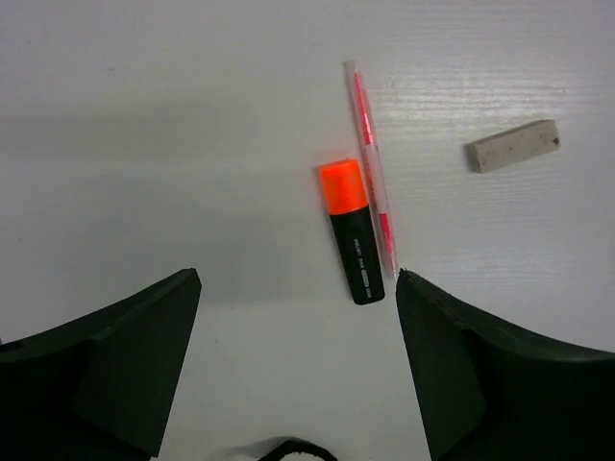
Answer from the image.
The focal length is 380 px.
* **lens-to-pixel 479,395 distance:** 7.6 cm
* **the pink pen at pixel 373,173 distance from lens:** 25.4 cm
* **distance from camera to the orange highlighter at pixel 351,230:** 25.5 cm
* **closest between pixel 40,49 and pixel 253,412:** pixel 40,49
* **viewer distance to pixel 327,242:** 27.3 cm
* **pixel 235,231 range from camera:** 27.1 cm
* **camera range to pixel 535,251:** 27.6 cm
* **spatial distance the orange highlighter at pixel 351,230 to the pink pen at pixel 373,173:** 4.2 cm
